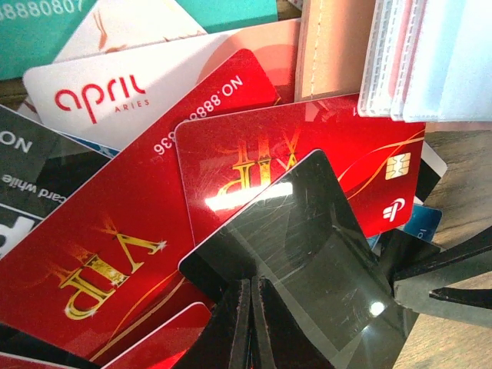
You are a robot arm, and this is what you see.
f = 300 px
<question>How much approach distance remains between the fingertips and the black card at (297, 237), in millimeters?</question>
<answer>9</answer>
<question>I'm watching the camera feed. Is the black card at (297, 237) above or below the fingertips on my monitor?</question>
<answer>Above</answer>
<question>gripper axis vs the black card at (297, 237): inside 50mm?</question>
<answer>Yep</answer>
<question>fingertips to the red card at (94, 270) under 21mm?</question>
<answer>Nope</answer>
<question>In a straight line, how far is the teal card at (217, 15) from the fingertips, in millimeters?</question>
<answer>81</answer>
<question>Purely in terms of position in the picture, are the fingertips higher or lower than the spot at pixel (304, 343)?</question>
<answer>Higher</answer>
